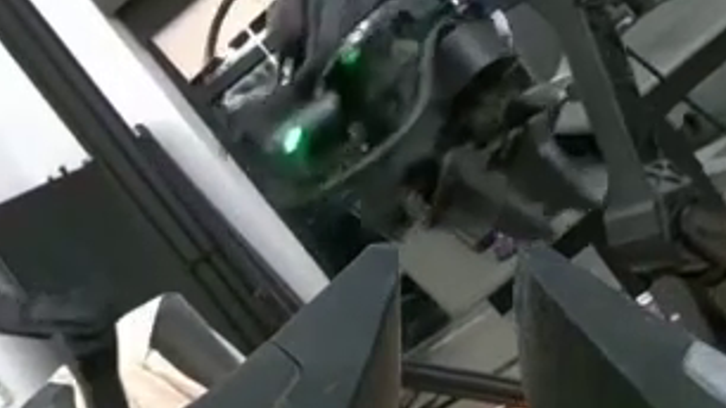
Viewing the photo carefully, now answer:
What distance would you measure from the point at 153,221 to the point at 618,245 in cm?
40.5

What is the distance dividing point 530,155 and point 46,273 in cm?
301.8

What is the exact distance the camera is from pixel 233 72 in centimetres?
356.3

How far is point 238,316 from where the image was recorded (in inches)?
28.32

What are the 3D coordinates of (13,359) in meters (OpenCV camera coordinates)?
(-1.397, 0.614, 3.193)

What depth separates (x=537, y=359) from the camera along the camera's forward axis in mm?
93

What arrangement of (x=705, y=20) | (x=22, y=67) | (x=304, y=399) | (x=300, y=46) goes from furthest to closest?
1. (x=705, y=20)
2. (x=22, y=67)
3. (x=300, y=46)
4. (x=304, y=399)

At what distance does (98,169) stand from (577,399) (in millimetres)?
675

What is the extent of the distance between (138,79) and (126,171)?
9.908 feet

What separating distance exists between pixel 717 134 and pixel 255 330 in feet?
10.519

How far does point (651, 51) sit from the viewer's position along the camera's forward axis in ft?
4.257

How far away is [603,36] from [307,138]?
0.275 m

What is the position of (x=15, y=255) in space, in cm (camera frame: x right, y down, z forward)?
(-138.8, 19.7, 316.3)

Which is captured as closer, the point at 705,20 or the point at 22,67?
the point at 22,67

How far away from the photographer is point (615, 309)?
3.27 inches

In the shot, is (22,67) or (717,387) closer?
(717,387)

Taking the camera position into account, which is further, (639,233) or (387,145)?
(639,233)

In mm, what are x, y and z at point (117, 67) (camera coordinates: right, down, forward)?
(-1122, -631, 3543)

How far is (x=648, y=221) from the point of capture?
607mm

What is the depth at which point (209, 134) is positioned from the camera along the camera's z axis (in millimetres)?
3596

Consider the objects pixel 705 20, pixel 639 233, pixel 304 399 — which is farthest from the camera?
pixel 705 20

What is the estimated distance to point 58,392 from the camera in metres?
1.861

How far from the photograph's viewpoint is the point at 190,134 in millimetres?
3593
